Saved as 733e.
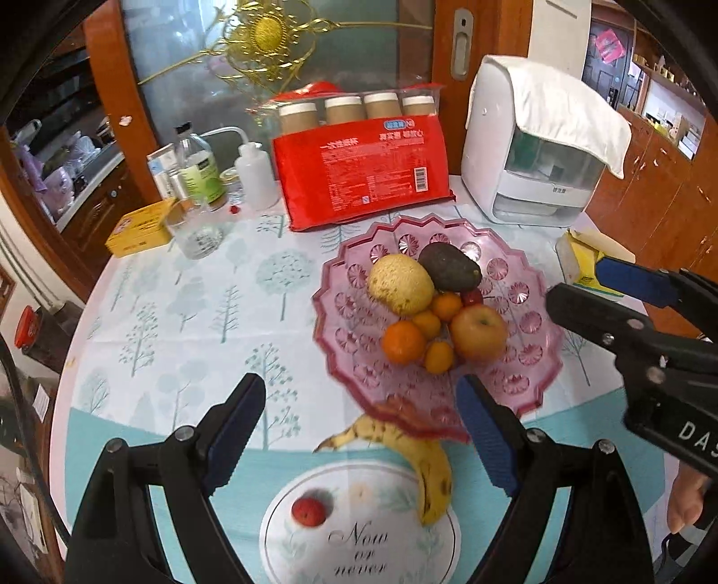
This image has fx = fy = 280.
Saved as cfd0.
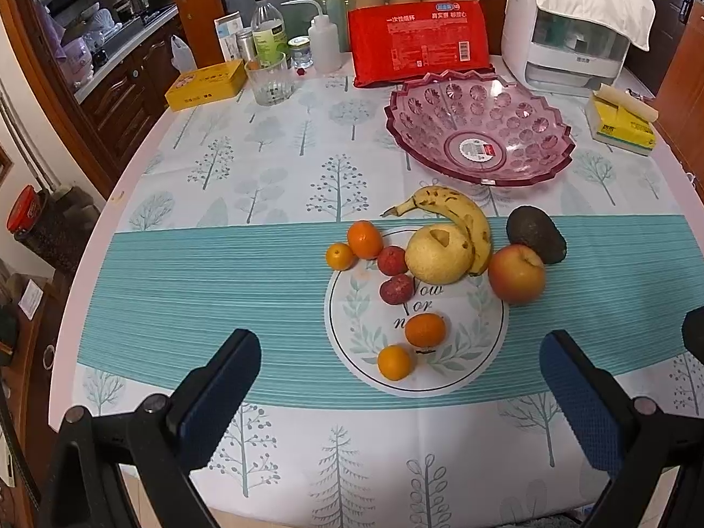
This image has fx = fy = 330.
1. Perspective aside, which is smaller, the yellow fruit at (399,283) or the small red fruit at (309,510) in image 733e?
the small red fruit
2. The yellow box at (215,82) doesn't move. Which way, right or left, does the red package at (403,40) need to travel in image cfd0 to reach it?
left
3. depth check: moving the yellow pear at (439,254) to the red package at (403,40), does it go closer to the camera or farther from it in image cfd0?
farther
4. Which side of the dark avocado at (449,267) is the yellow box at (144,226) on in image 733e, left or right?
left
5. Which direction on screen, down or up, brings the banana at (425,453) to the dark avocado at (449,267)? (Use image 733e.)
up
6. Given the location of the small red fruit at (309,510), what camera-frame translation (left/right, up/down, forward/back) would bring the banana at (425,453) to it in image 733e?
left: 4.2 inches, then down: 2.0 inches, then back: 1.0 inches
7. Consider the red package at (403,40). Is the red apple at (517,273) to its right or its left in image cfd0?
right
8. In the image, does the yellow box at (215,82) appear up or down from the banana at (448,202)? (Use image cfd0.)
up
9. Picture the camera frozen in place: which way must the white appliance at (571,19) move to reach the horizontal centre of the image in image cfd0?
left
